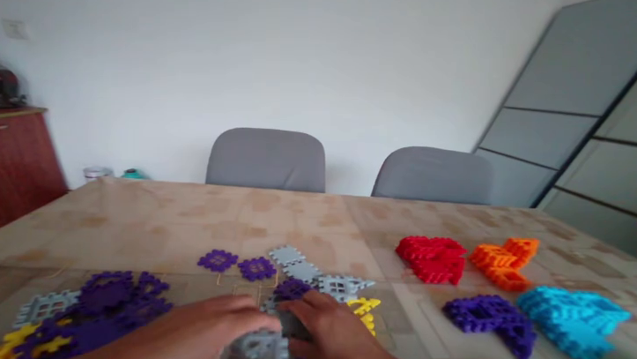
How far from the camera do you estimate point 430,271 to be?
0.48m

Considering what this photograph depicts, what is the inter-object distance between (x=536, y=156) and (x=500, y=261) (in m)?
1.38

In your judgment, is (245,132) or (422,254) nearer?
(422,254)

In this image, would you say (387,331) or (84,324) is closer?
(84,324)

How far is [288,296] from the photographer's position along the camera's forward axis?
1.203 feet

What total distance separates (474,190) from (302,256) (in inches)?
32.52

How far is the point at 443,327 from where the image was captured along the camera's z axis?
1.245 feet

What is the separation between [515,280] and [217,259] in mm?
507

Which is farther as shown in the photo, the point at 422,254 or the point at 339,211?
the point at 339,211

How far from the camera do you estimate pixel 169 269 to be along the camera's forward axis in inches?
15.68

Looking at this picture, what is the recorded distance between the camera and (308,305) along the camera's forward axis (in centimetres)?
31.4

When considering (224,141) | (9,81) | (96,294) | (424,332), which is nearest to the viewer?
(96,294)

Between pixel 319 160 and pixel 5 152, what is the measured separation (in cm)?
145.7

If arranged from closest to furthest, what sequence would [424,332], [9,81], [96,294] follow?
1. [96,294]
2. [424,332]
3. [9,81]

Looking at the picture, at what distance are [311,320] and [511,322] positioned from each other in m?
0.30

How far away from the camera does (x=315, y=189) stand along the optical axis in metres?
1.02

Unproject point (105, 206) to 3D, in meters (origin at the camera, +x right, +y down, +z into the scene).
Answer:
(-0.453, 0.076, 0.557)

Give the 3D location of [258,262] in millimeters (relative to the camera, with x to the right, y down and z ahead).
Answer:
(-100, 181, 445)

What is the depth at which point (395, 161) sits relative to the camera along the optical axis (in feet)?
3.33

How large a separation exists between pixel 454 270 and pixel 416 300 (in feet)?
0.37

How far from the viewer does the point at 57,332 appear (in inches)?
10.34

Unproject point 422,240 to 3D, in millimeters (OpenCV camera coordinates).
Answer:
(194, 153, 529)

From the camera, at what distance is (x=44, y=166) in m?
1.40
